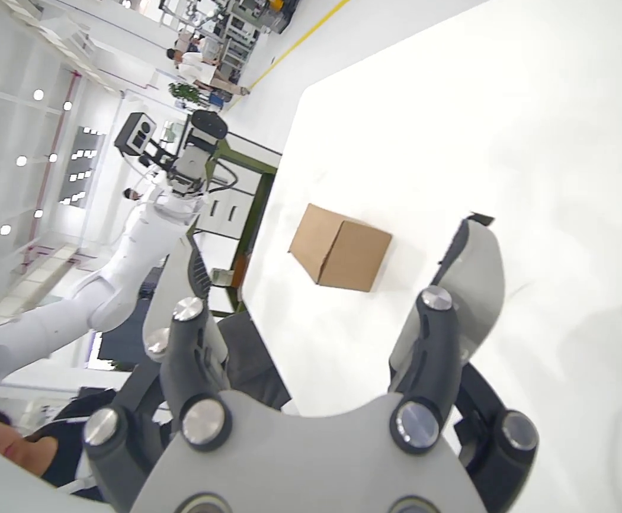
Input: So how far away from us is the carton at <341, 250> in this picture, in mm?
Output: The camera is 322 mm from the carton at <341, 250>.
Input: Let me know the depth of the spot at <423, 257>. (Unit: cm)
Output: I'd say 30.1 cm.
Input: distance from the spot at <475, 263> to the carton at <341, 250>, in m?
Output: Approximately 0.241 m.
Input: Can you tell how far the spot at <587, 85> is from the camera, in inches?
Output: Close to 7.1 in.
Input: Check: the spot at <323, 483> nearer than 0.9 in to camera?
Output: nope
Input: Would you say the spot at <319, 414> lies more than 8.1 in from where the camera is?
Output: yep
